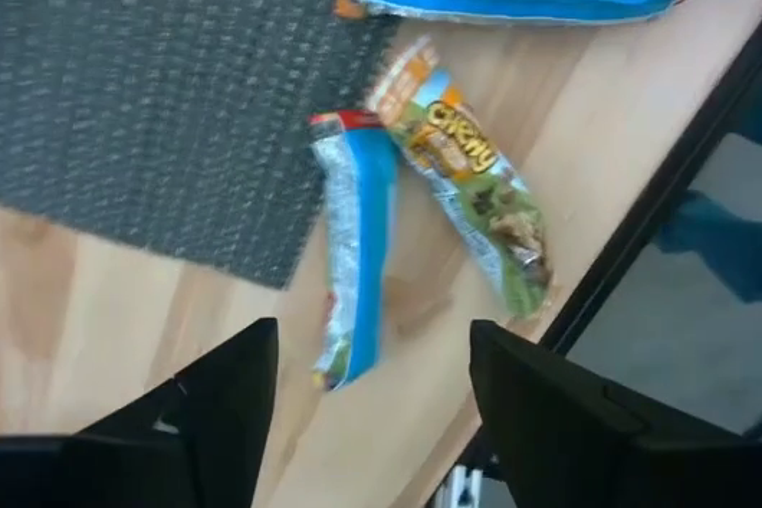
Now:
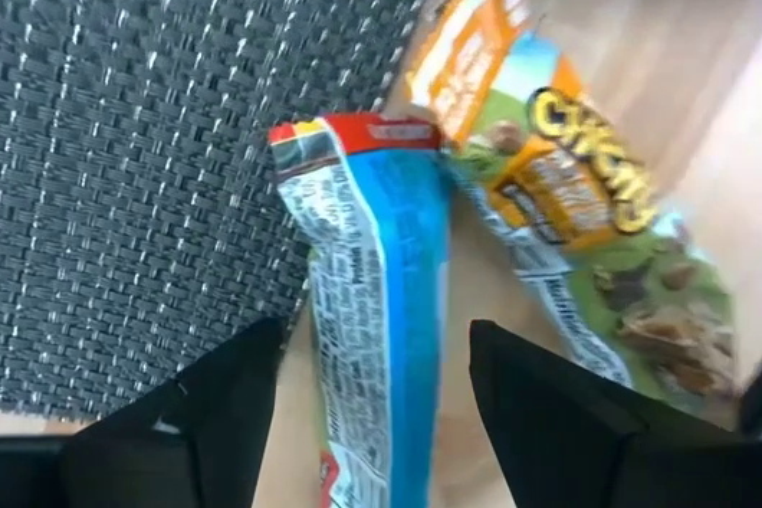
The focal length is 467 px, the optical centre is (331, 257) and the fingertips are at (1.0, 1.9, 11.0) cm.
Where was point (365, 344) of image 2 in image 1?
[350, 220]
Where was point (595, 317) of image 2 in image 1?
[474, 219]
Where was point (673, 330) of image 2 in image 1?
[511, 227]
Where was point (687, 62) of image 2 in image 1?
[530, 85]
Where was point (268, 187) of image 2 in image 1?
[303, 144]
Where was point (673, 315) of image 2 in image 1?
[511, 219]
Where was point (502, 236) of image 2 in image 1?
[421, 173]
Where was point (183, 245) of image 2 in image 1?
[260, 172]
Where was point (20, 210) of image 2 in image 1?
[184, 150]
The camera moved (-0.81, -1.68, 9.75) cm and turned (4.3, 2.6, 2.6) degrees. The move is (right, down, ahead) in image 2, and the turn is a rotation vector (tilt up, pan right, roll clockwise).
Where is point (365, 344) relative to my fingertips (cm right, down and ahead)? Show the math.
In image 1: (350, 220)
Lens distortion: small
Without the rotation = (350, 220) rotated by (-4.3, -2.6, -2.6) degrees = (328, 255)
Shift in y = 255 - 344 = -89 px
Pixels from centre = 255 - 257 = -2 px
Depth = (focal length * move down - pixels from centre * move ahead) / shift = (467 * (-1.68) - (-2) * 9.75) / (-89) = (-784.56 - (-19.5)) / (-89) = -765.06 / (-89) = 8.6 cm
Right of the camera = (x - centre x) * depth / focal length = (365 - 331) * 8.6 / 467 = 0.6 cm
Down from the camera = (y - centre y) * depth / focal length = (344 - 257) * 8.6 / 467 = 1.6 cm
From the fingertips = (right, down, depth) - fingertips = (0.6, 1.6, 8.6) - (1.0, 1.9, 11.0) = (-0.4, -0.3, -2.4) cm
Between the fingers? maybe
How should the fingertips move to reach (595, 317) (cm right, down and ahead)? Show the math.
In image 1: (474, 219)
Lens distortion: small
Without the rotation = (474, 219) rotated by (-4.3, -2.6, -2.6) degrees = (450, 249)
Shift in x = 450 - 595 = -145 px
Pixels from centre = 450 - 331 = 119 px
Depth = (focal length * move right - pixels from centre * move ahead) / shift = (467 * (-0.81) - 119 * 9.75) / (-145) = (-378.27 - 1160.25) / (-145) = -1538.52 / (-145) = 10.6 cm
Right of the camera = (x - centre x) * depth / focal length = (595 - 331) * 10.6 / 467 = 6.0 cm
Down from the camera = (y - centre y) * depth / focal length = (317 - 257) * 10.6 / 467 = 1.4 cm
From the fingertips = (right, down, depth) - fingertips = (6.0, 1.4, 10.6) - (1.0, 1.9, 11.0) = (5.0, -0.5, -0.4) cm
Between the fingers? no
